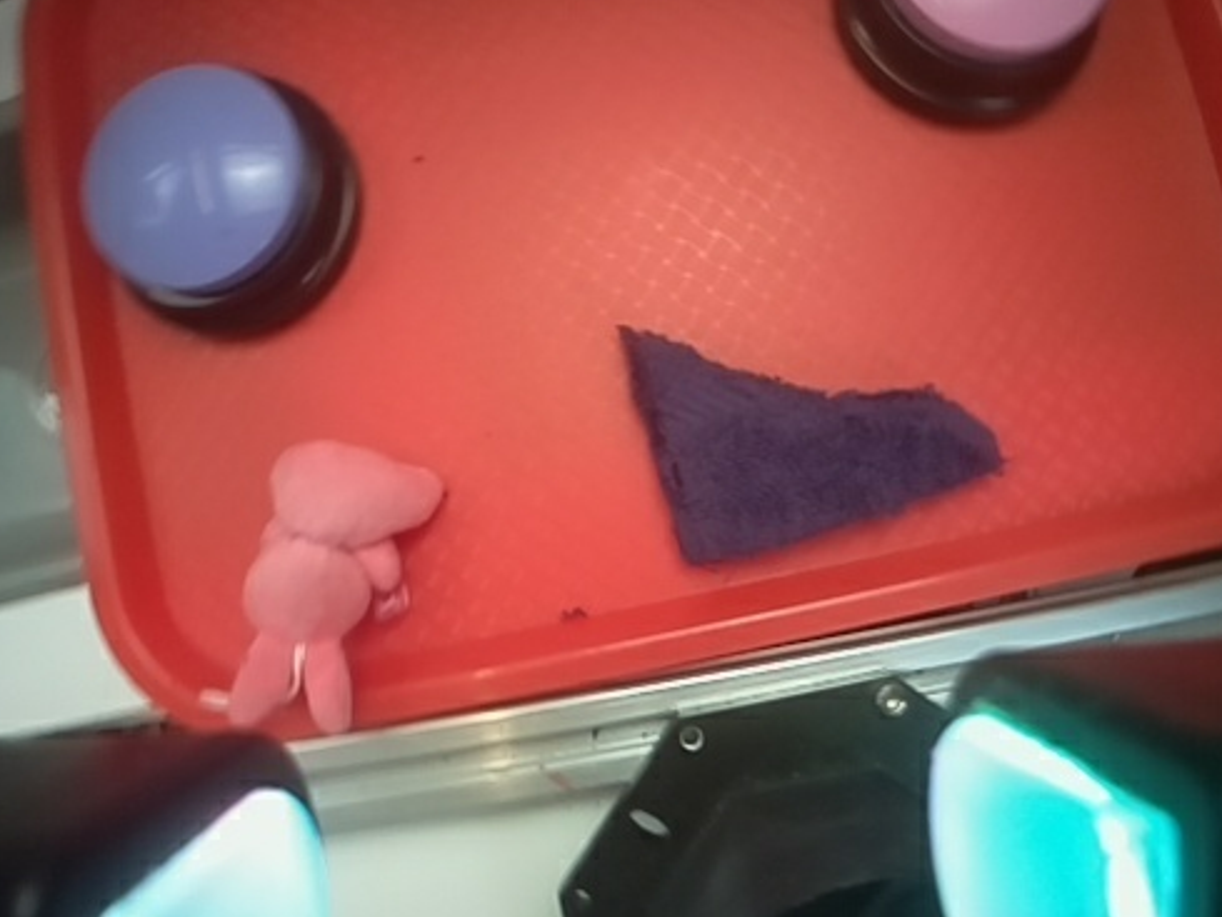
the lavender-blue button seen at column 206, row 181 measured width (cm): 8
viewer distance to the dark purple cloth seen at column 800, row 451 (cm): 25
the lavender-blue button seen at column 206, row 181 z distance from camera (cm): 24
